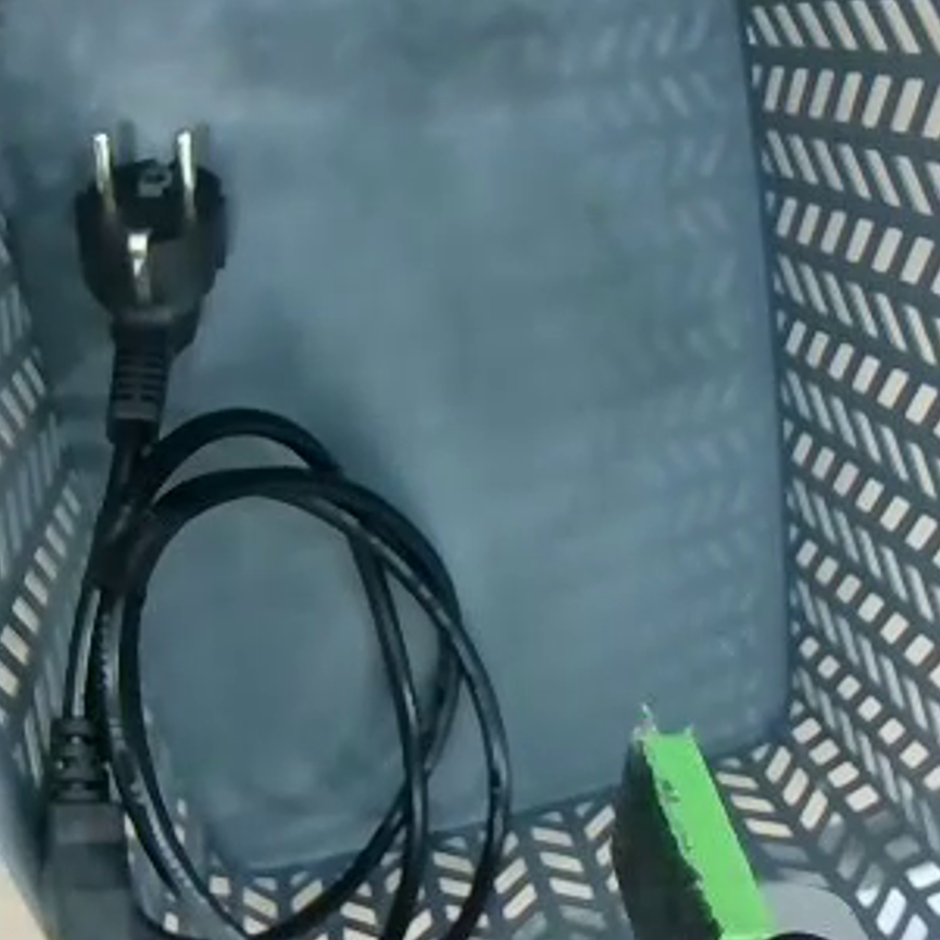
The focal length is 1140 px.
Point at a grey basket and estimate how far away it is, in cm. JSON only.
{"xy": [619, 67], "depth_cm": 29.0}
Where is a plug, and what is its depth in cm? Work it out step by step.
Position in the image: (148, 217)
Opposite edges: (149, 162), (159, 421)
Apparent size = sqrt((159 - 149)^2 + (421 - 162)^2) = 259 px
True size ≈ 6.0 cm
Depth = focal length * true size / apparent size = 1140 * 6.0 / 259 = 26.4 cm
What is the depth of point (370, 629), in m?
0.33
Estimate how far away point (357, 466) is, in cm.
31.4
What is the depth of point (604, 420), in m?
0.32
